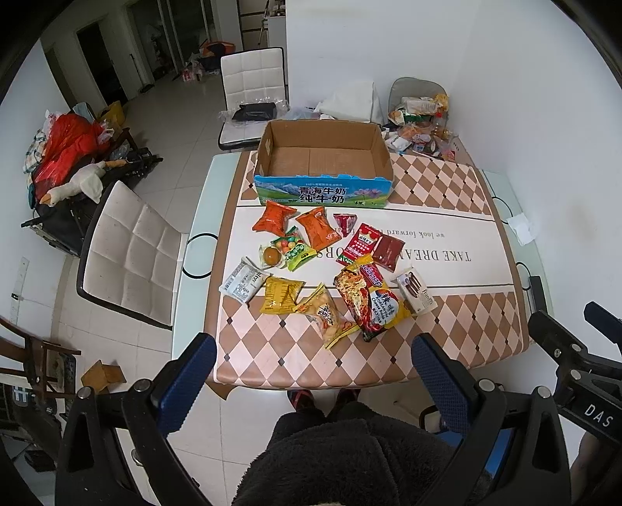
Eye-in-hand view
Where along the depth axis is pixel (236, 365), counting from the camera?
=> 18.2in
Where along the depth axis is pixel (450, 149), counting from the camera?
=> 43.9in
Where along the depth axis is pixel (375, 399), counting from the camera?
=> 41.6in
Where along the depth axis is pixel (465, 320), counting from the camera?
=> 19.8in
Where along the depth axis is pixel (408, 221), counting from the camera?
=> 24.0in
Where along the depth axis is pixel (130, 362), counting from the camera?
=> 42.4in
